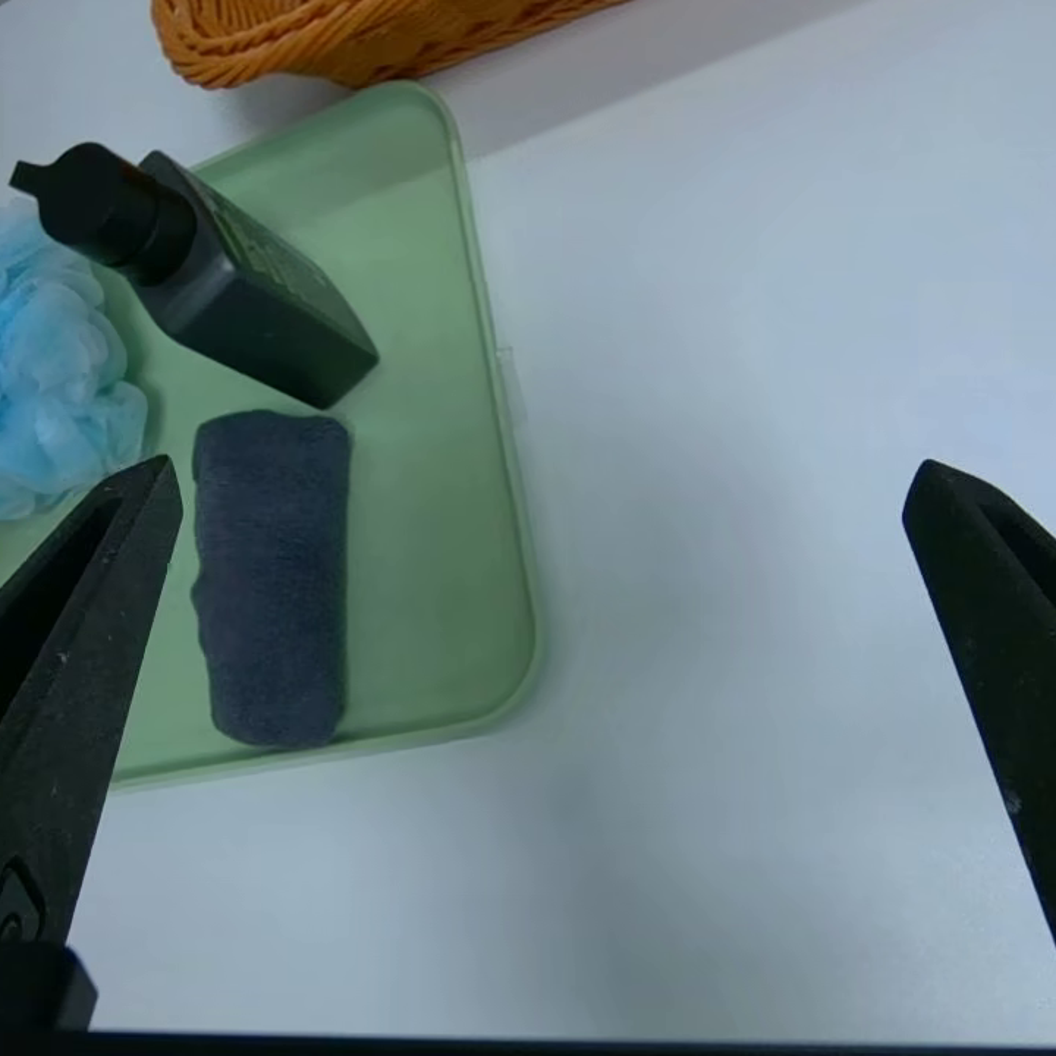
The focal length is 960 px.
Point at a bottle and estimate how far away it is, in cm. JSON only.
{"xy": [236, 295], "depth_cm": 30.8}
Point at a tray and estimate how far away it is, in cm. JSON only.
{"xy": [354, 181], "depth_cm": 40.8}
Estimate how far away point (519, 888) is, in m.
0.334
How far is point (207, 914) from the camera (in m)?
0.384
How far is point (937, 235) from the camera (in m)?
0.313
